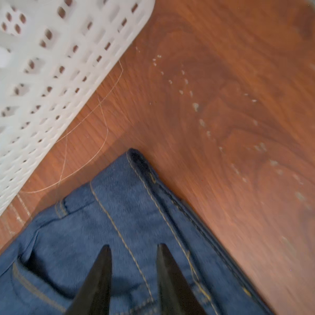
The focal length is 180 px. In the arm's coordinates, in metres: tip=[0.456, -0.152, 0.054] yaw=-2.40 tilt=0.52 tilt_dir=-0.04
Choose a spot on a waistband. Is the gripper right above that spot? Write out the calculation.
Waistband: at (138, 191)
Going straight down, the gripper lands at: (154, 222)
Gap right in the image ≈ -0.014 m
Gap up in the image ≈ 0.021 m
Image right, in the arm's axes = (cos(yaw), sin(yaw)) = (cos(-2.40), sin(-2.40)) = (-0.737, -0.675)
Image up, in the arm's axes = (-sin(yaw), cos(yaw)) = (0.675, -0.737)
Move = gap right * image right + gap up * image up = -0.014 * (-0.737, -0.675) + 0.021 * (0.675, -0.737) = (0.024, -0.006) m
Target = tip + move = (0.456, -0.152) + (0.024, -0.006) = (0.480, -0.158) m
Length of the move = sqrt(0.024^2 + (-0.006)^2) = 0.025 m
Lined up (within 0.02 m)? 0.025 >= 0.02, so no
